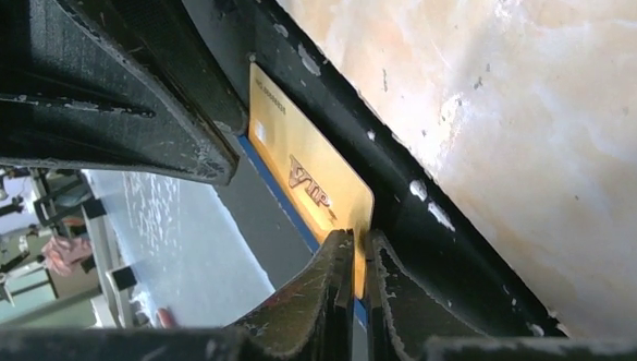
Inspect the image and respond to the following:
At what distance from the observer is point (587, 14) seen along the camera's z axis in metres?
0.08

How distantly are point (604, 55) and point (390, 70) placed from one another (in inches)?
2.26

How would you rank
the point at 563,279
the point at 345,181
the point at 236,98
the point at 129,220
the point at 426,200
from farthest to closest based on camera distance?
the point at 129,220 → the point at 236,98 → the point at 345,181 → the point at 426,200 → the point at 563,279

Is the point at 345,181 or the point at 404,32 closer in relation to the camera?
the point at 404,32

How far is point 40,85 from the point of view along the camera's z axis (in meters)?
0.15

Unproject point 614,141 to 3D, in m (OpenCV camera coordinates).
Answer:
(0.054, -0.007, 0.079)

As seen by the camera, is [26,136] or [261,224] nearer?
[26,136]

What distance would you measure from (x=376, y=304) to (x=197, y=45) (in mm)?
136

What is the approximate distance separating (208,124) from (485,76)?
0.10 m

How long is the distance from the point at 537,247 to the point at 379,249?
3.8 centimetres

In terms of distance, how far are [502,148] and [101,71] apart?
116mm

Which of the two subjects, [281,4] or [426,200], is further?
[281,4]

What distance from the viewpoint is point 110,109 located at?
0.15 m

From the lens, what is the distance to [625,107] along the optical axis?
0.250 feet

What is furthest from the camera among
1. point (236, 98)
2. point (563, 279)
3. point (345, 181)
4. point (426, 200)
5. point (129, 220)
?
point (129, 220)

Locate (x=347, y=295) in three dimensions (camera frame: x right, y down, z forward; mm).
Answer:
(7, 25, 105)

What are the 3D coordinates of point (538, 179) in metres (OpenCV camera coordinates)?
(0.047, 0.000, 0.095)

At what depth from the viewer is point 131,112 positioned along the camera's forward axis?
152mm

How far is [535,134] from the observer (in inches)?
3.66

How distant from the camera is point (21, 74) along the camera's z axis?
0.473 feet

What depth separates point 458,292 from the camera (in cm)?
12.6

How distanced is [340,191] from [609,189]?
0.09 metres

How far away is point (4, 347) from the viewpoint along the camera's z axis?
36mm
